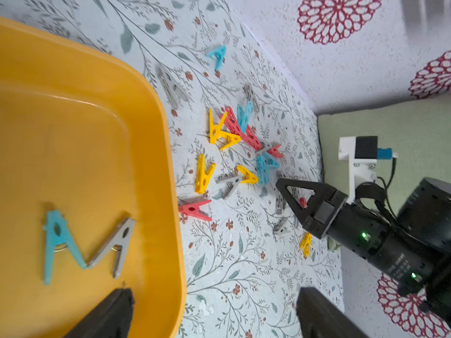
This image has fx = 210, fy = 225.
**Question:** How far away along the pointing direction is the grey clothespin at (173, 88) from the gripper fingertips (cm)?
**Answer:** About 27.2 centimetres.

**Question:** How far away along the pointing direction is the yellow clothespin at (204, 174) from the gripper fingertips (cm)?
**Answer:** About 22.0 centimetres.

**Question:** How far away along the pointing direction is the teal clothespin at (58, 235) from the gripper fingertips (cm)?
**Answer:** About 7.8 centimetres.

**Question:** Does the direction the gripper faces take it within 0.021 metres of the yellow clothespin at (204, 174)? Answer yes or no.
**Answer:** No.

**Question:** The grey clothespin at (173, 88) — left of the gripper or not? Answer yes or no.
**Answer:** Yes.

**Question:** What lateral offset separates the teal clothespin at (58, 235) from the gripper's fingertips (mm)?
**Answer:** 137 millimetres to the left.

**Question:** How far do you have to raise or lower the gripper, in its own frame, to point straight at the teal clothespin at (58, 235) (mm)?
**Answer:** 32 millimetres down.

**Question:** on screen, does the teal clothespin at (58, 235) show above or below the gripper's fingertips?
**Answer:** Above.

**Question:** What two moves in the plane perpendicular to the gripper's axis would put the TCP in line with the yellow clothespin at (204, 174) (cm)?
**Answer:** 2.2 centimetres to the left, then 4.6 centimetres down.

